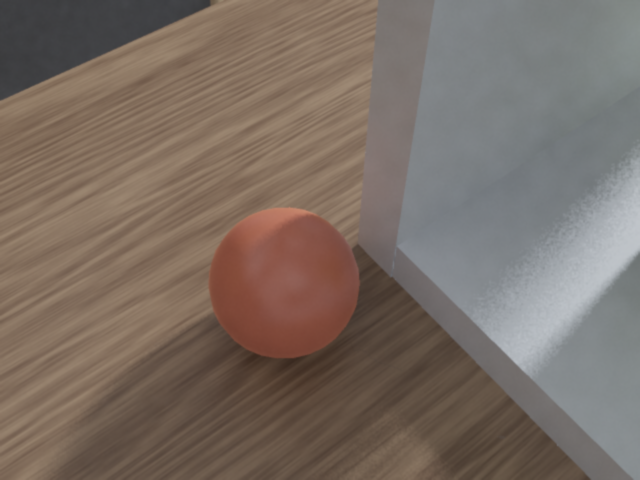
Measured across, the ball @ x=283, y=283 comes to 0.038 m.
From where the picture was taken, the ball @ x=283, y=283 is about 0.174 m away.
